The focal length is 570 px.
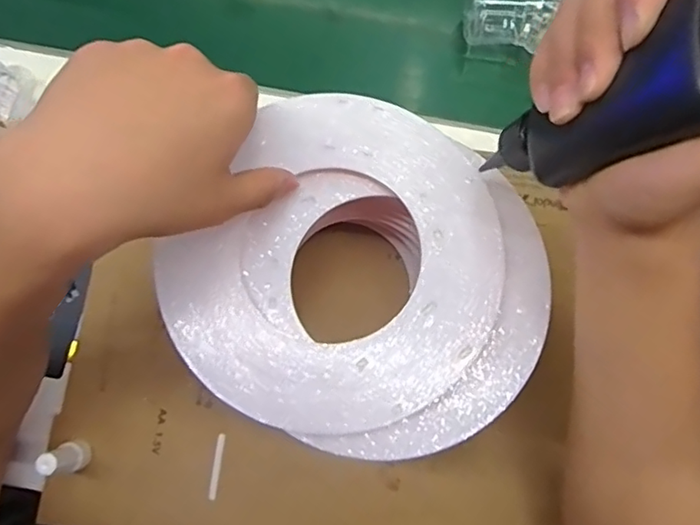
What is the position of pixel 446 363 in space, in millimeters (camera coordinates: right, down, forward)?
(53, 55, 310)

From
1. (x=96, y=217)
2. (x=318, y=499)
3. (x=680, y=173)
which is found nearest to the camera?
(x=680, y=173)

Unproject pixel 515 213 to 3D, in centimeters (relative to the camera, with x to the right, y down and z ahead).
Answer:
(9.7, -2.8, 33.1)

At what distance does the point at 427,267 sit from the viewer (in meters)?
0.321

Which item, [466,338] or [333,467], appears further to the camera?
[333,467]

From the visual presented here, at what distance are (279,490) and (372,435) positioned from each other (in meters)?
0.131

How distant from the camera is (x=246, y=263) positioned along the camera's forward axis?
0.325 metres

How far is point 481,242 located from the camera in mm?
326

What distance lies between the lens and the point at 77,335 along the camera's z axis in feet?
1.392

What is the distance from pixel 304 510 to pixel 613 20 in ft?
1.139

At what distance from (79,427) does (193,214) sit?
234 mm

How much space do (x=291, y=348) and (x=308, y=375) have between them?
18 millimetres

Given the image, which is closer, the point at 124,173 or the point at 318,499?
the point at 124,173

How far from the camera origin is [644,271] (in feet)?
0.813

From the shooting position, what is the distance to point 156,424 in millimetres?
411

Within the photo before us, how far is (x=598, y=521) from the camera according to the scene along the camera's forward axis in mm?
324

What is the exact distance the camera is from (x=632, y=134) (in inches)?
8.27

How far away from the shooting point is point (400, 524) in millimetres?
397

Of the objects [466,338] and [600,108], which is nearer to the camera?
[600,108]

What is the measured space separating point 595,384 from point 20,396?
0.327 m

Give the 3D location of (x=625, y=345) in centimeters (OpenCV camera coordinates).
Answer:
(13.1, 3.9, 27.1)

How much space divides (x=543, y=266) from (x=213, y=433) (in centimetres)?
25.8

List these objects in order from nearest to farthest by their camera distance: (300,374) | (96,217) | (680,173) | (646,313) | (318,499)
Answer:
(680,173), (96,217), (646,313), (300,374), (318,499)
